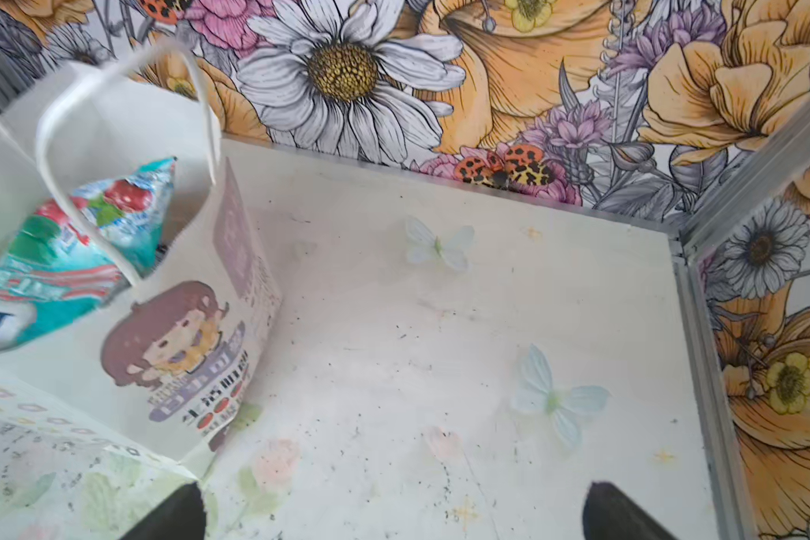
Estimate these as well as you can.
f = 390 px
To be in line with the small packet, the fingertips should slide 20.0 centimetres left.
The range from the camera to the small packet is 23.1 centimetres.
